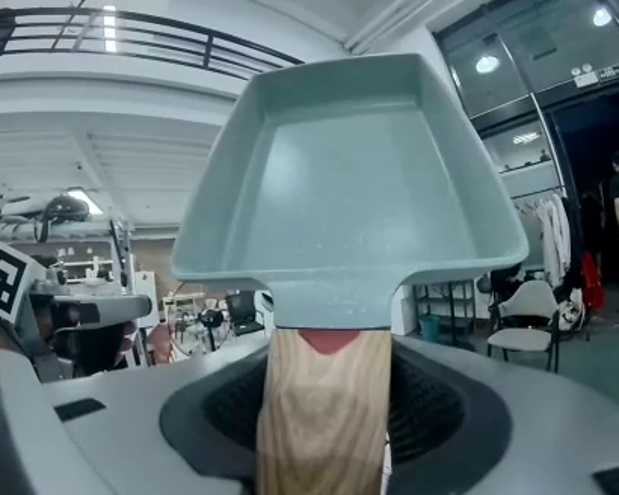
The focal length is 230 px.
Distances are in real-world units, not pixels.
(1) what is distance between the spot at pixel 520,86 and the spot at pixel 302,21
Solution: 3.57 meters.
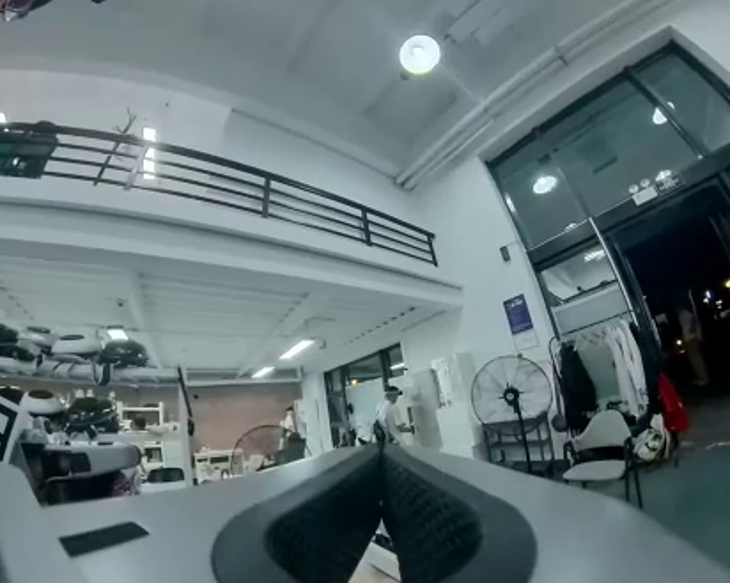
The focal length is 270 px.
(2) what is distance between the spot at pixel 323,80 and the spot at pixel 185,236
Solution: 3.63 meters.
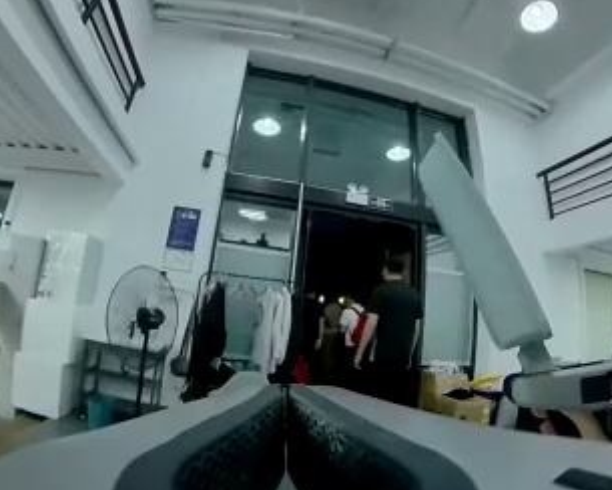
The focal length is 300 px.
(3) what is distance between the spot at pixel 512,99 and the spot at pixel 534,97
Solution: 0.51 meters.
